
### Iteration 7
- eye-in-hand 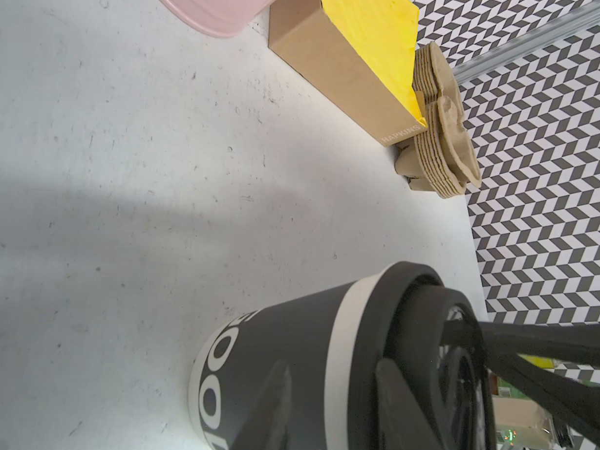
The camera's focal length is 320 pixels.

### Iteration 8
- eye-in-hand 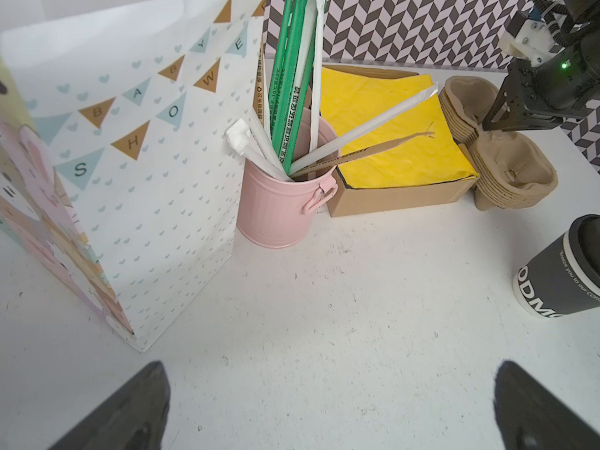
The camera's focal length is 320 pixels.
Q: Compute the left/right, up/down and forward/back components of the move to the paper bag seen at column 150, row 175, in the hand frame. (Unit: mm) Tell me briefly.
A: About 82 millimeters left, 24 millimeters up and 83 millimeters forward.

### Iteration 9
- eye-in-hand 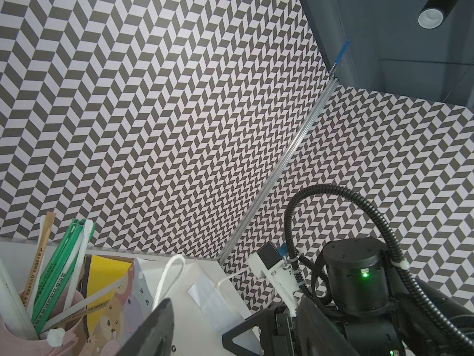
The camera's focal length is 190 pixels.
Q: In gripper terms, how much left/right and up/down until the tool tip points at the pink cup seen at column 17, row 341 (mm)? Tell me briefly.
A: Approximately 275 millimeters left and 181 millimeters down.
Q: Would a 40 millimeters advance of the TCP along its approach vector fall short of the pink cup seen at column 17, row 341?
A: Yes.
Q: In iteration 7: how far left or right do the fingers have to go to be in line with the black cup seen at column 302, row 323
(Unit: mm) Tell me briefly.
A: 7 millimeters left, approximately.
